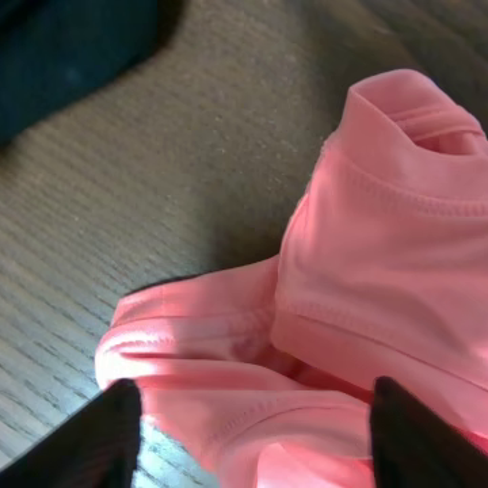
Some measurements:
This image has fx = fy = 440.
**Question:** Up-down offset from the TCP line to the black fabric @ [22, 54], per the wrist camera? In cm, please. Round it. Digits only. Positive means down.
**Answer:** -7

**Question:** Please say if the black fabric @ [22, 54] is on the left or right of the tool.
**Answer:** left

**Question:** How far is the pink cloth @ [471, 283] from my fingertips? In cm, please. Round it. Digits only.
**Answer:** 8

**Question:** Along the approach axis only, how far from the fingertips to the black fabric @ [22, 54]? In cm, please. Round it. Digits only.
**Answer:** 6

